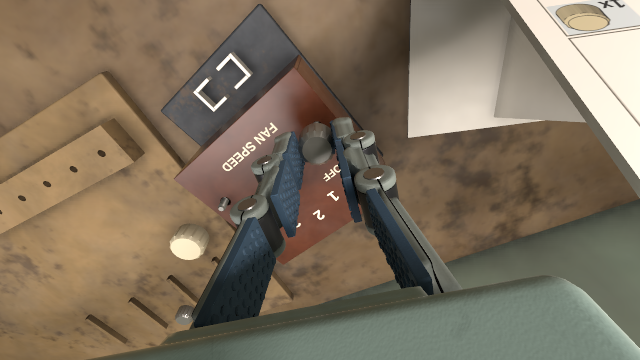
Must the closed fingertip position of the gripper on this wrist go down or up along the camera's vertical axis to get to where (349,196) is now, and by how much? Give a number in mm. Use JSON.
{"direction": "down", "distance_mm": 21}

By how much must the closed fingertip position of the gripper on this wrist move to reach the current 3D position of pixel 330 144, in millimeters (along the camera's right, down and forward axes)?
(8, -8, 6)

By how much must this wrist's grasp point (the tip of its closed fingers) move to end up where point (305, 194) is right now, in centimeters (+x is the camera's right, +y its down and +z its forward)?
(-1.0, 2.6, 6.8)

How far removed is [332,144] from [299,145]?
0.80 inches

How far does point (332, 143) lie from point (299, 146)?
0.067 ft

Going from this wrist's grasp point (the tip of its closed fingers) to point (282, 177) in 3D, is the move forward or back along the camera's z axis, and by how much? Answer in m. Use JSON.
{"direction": "back", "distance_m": 0.037}

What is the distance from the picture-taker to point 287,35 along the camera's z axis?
0.246m

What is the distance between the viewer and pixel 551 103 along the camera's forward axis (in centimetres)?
20.7

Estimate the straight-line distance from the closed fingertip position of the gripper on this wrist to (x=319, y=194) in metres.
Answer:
0.073

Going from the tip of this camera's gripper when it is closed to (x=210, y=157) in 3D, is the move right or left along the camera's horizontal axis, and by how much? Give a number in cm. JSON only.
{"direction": "left", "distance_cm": 8.2}

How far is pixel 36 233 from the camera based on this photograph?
0.335 m

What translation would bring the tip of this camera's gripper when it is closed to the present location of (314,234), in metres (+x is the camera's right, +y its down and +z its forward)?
(-0.003, 0.063, 0.090)

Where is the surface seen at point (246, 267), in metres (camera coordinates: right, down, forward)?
(-0.025, 0.030, 0.098)

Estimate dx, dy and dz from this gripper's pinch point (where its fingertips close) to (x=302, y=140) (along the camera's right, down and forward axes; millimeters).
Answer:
(-9, -10, 6)

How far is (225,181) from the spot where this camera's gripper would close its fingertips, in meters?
0.097

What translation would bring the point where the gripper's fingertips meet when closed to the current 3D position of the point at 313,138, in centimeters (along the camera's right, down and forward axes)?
(-0.2, -1.1, 0.4)

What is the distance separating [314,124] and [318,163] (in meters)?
0.025

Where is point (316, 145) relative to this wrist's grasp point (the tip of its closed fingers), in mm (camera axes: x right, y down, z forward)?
(0, -7, 6)

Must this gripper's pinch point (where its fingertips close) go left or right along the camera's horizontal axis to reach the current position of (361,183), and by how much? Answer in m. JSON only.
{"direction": "right", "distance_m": 0.017}

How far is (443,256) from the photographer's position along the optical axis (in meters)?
0.379
